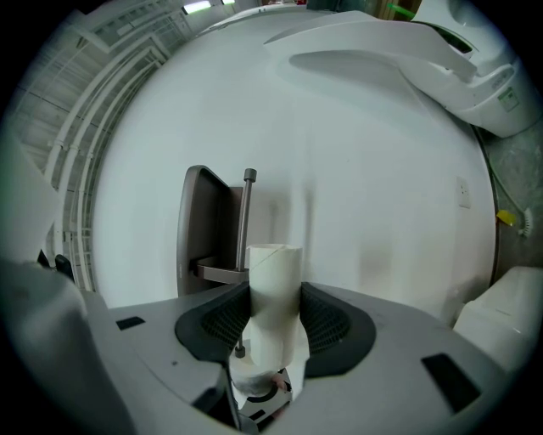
The Euclidean distance from the holder seen at (209, 226) to the point at (221, 298) measures 0.154 m.
The depth of the holder seen at (209, 226) is 0.203 m.
The range from the camera to the point at (251, 208) is 0.235 m.
The range from the camera to the cardboard tube seen at (273, 292) is 0.094 m.
From the lens, the point at (265, 188) is about 0.234 m away.
Seen from the camera, the point at (326, 245) lies at a depth of 0.207 m.
The point at (221, 298) lies at roughly 0.072 m from the camera.
